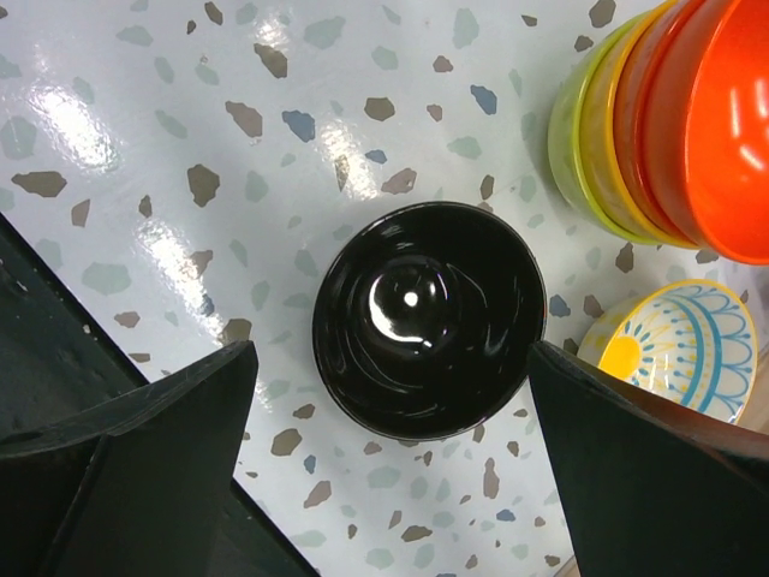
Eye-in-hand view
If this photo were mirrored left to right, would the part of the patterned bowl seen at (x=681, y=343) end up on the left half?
Yes.

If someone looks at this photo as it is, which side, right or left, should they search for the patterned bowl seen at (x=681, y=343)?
Right.

